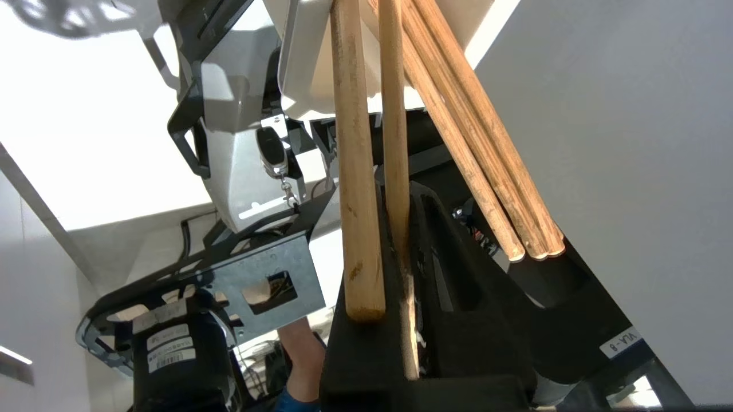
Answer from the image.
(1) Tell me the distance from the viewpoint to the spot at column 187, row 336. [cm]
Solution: 35.0 centimetres
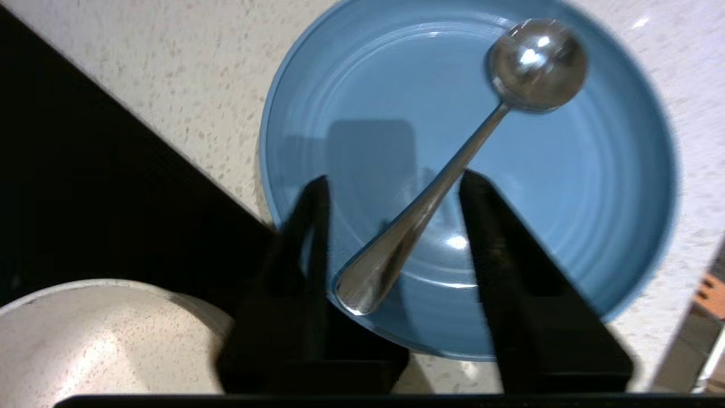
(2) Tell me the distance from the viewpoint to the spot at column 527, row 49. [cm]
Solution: 19.6 centimetres
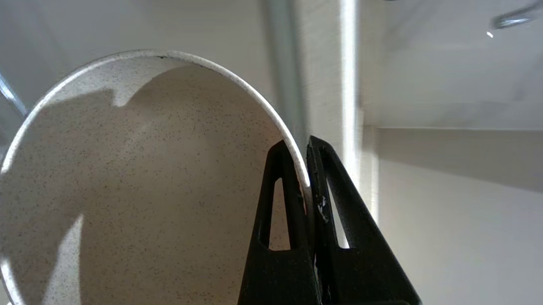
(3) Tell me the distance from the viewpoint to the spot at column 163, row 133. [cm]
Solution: 17.1 centimetres
